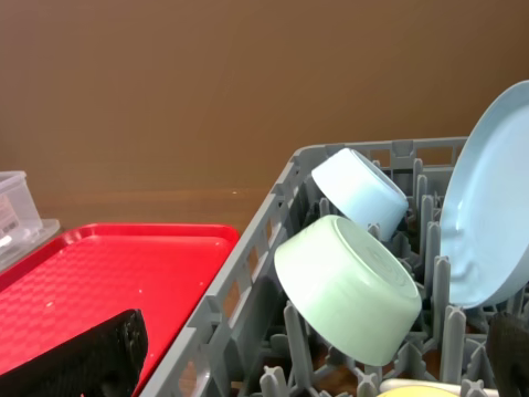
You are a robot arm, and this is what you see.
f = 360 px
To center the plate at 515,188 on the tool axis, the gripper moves 6.6 in right and 1.9 in down.
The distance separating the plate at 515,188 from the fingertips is 10.6 in.
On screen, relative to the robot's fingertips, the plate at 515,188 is higher.
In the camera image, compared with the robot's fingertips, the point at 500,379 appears lower.
